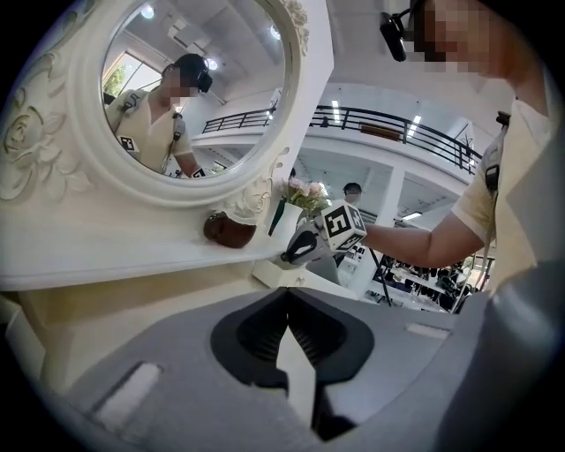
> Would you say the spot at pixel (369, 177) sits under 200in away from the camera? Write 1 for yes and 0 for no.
1
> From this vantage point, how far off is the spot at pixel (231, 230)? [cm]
That's 24.7cm.
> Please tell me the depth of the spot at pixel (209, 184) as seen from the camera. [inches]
About 9.8in from the camera.
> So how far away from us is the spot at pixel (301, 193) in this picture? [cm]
48.6cm or so.
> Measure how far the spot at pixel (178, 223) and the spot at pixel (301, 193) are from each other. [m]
Just about 0.393m.
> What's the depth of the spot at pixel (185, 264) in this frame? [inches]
It's 6.1in away.
